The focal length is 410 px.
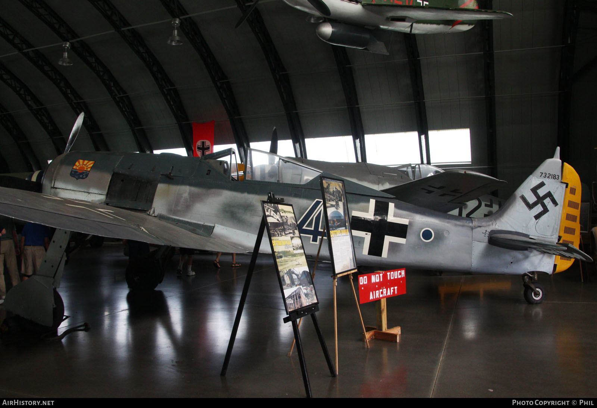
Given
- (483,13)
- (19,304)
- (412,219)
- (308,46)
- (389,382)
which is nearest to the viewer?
(389,382)

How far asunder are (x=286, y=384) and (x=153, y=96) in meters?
18.9

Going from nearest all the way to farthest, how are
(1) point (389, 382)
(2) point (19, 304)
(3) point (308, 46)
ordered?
(1) point (389, 382)
(2) point (19, 304)
(3) point (308, 46)

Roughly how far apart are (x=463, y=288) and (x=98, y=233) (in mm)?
6239

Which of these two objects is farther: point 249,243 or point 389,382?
point 249,243

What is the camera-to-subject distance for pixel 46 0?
16812 mm

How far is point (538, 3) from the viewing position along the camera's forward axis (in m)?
13.3

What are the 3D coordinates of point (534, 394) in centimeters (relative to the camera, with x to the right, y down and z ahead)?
(171, 138, 300)

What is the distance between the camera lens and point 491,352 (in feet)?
13.0

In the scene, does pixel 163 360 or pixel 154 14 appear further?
pixel 154 14

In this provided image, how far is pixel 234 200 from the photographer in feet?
17.9

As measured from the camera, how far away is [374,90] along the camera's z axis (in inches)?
640

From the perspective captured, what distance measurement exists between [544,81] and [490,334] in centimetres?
1329

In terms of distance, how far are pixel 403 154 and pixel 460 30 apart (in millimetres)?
6416

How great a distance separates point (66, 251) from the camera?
4.73 metres

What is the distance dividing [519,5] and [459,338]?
13.0m

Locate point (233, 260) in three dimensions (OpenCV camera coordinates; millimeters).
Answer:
(-1689, 1449, 10688)

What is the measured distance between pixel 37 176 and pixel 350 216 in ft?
15.7

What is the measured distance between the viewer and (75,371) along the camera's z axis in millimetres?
3416

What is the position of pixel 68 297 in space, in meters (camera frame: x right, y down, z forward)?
(-3.60, 1.47, 6.48)

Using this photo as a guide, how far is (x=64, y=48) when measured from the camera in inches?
619

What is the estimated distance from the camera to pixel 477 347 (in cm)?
411

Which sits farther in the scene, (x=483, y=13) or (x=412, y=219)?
(x=483, y=13)
